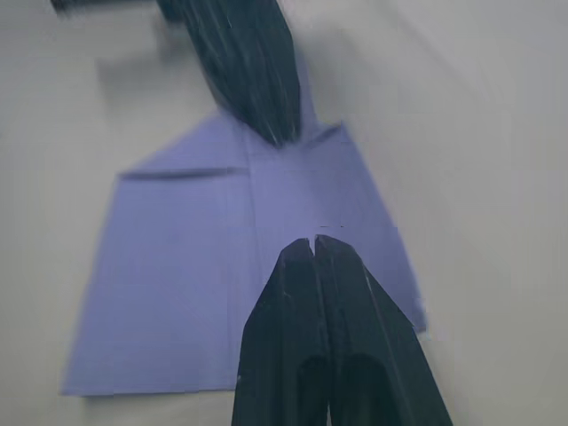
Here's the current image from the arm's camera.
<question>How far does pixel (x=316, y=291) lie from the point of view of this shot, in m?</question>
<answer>0.067 metres</answer>
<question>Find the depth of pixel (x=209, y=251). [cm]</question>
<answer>11.3 centimetres</answer>
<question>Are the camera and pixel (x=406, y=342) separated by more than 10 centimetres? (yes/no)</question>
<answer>No</answer>
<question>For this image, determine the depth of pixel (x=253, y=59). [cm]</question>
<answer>12.8 centimetres</answer>
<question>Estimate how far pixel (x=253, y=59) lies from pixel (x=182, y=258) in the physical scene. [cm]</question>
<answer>7.6 centimetres</answer>
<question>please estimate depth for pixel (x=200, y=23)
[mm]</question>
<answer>134 millimetres</answer>
